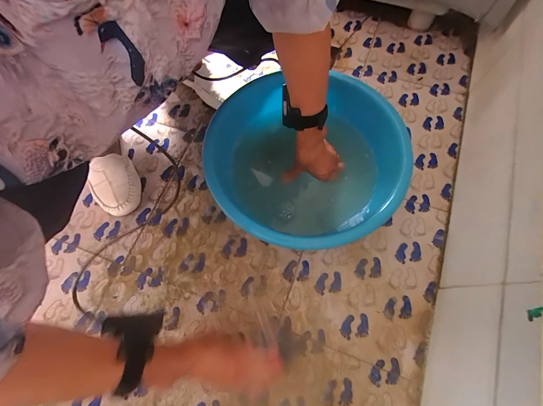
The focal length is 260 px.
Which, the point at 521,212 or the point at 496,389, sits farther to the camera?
the point at 521,212

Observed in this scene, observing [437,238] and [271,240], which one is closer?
[271,240]

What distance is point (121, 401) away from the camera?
0.402m

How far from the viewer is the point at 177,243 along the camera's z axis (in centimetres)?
49.2

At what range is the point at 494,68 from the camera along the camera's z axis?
0.504m

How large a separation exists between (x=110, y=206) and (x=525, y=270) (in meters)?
0.609

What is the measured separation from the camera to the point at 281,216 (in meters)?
0.470

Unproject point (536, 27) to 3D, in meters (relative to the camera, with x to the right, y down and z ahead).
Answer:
(0.415, -0.275, 0.406)

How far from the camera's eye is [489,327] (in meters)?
0.310

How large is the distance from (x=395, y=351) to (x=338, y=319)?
0.097 meters

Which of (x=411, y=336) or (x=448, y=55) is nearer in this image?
(x=411, y=336)

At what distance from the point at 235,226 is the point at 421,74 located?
55.6cm

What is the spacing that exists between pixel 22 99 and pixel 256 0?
230 mm

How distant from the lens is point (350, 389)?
38.8 cm

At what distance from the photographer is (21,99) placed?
0.169m

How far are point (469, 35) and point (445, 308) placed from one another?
64.6 centimetres

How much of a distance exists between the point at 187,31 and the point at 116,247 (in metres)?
0.397

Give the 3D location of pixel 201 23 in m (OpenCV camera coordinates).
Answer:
(-0.068, -0.175, 0.262)

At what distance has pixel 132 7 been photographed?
0.548 ft

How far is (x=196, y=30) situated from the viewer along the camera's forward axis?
26.3 cm

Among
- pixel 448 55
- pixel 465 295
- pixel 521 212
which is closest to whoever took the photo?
pixel 521 212

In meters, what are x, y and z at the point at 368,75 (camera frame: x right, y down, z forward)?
(0.232, -0.302, 0.625)

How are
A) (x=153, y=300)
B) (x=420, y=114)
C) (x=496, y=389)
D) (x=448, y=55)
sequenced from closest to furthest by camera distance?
1. (x=496, y=389)
2. (x=153, y=300)
3. (x=420, y=114)
4. (x=448, y=55)
